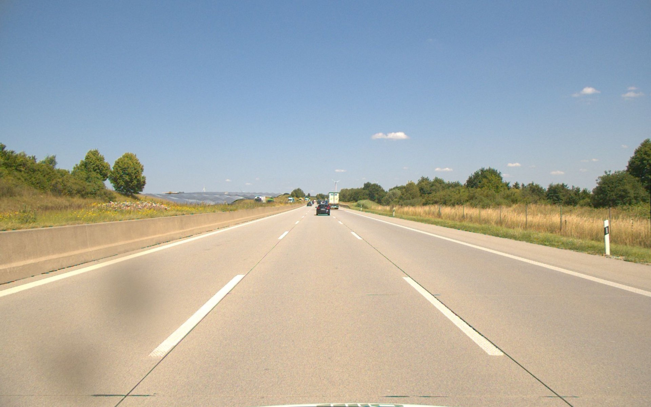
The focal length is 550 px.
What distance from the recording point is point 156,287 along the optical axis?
992 cm

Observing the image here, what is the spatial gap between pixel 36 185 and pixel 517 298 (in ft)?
238

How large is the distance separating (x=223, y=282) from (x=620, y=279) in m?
8.20

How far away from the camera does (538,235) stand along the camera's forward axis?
26314mm

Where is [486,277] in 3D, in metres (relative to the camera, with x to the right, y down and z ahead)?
(3.32, 1.57, 11.70)

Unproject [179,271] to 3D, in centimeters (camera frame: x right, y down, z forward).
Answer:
(-335, 151, 1214)

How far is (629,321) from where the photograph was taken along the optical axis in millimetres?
7379

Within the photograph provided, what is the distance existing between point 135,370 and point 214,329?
1632mm

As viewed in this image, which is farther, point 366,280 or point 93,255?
point 93,255

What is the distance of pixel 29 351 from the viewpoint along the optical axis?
562cm

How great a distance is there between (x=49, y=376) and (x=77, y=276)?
6.91m

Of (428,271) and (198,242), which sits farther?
(198,242)

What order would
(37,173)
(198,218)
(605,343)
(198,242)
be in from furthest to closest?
(37,173) > (198,218) > (198,242) > (605,343)

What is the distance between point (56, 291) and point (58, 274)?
243 cm

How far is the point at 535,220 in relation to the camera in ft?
110

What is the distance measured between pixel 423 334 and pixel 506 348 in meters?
1.02

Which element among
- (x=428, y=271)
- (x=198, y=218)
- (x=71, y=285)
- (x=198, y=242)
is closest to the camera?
(x=71, y=285)

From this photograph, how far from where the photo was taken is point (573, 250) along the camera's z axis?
18416 millimetres

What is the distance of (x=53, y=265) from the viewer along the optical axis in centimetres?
1198

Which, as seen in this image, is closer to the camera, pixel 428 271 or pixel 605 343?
pixel 605 343

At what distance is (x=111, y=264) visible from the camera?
44.1ft

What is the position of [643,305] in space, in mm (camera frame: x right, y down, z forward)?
(4860, 1557, 8512)

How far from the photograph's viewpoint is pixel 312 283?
34.6 ft
